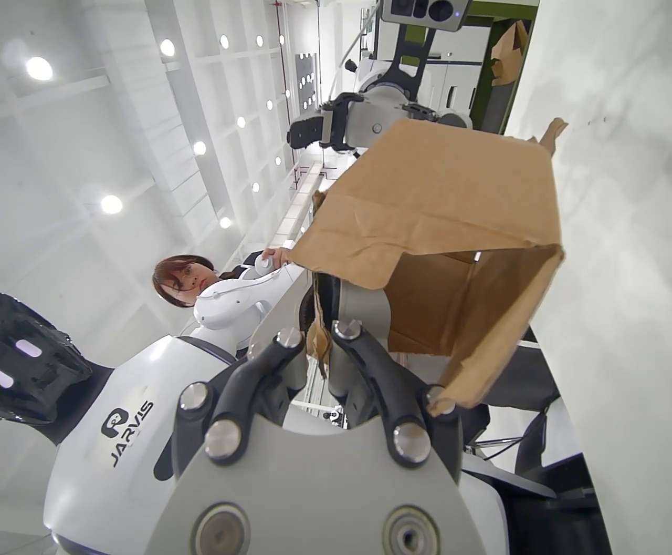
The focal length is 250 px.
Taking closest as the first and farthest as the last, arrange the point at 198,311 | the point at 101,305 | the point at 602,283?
1. the point at 602,283
2. the point at 198,311
3. the point at 101,305

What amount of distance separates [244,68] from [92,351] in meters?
5.407

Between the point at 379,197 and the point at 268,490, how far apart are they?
0.276 ft

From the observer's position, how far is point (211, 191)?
4.571 metres

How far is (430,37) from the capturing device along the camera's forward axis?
0.210 meters

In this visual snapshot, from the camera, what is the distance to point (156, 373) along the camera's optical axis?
12.93 inches

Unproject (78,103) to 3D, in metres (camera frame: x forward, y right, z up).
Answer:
(2.772, -3.116, 1.936)

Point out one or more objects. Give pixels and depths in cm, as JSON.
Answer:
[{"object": "carton", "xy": [446, 210], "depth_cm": 7.9}]

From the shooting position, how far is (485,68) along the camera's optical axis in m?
0.800

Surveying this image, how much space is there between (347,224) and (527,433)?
2.971ft

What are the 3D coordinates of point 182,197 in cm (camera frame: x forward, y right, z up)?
(399.8, -243.0, 104.2)

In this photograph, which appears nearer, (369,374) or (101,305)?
(369,374)

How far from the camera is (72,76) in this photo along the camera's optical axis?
270.3cm

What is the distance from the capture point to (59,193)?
272.1cm

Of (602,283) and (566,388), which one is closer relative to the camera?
(602,283)

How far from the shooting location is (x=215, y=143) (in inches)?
168.67

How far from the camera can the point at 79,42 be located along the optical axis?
8.821 feet

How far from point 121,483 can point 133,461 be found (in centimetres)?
2.3
